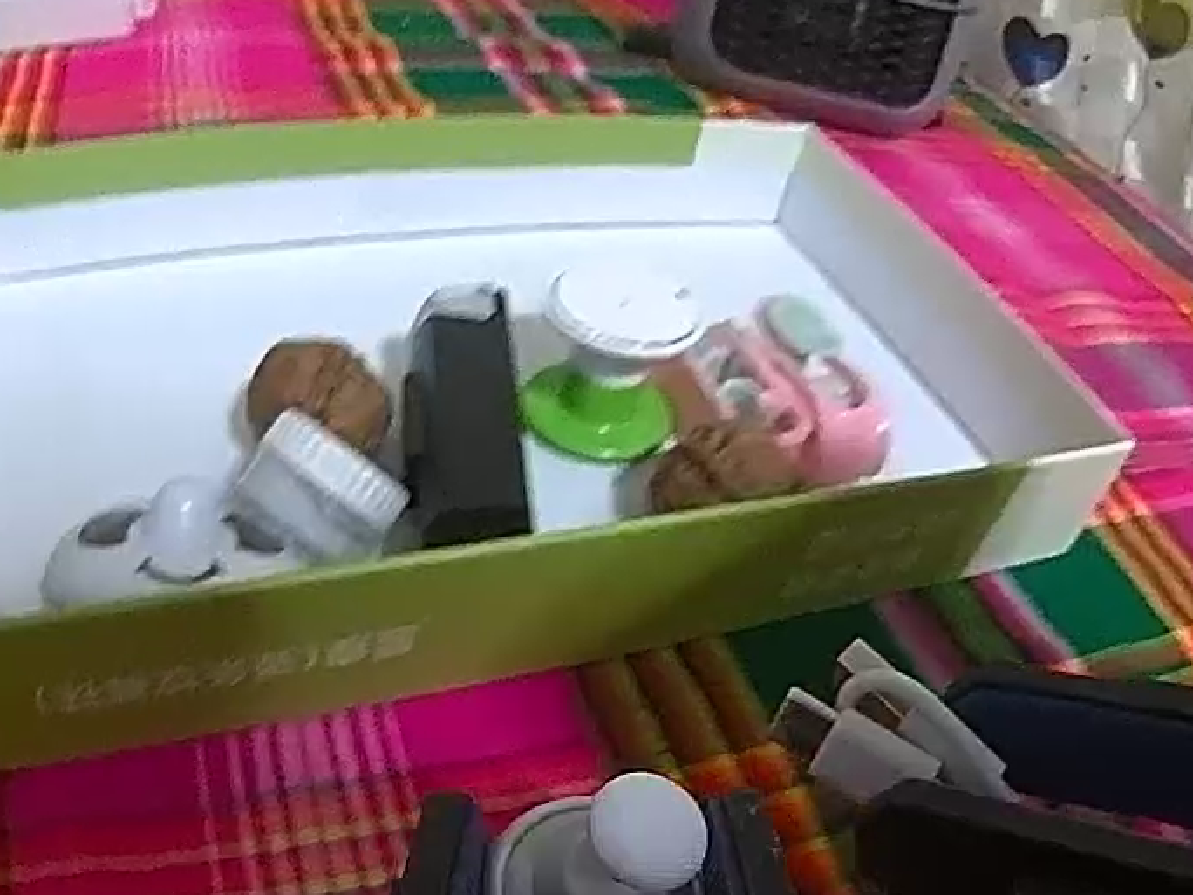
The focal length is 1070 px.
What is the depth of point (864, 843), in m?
0.123
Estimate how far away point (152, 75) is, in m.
0.340
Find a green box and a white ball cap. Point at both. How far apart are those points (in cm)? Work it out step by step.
Green box: at (72, 320), depth ≈ 22.9 cm
White ball cap: at (644, 824), depth ≈ 10.2 cm
Difference across the image ≈ 15.1 cm
Depth difference = 22.9 - 10.2 = 12.7 cm
Straight-line distance = √(difference across the image² + depth difference²) = √(15.1² + 12.7²) = 19.7 cm
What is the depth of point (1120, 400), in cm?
29.7
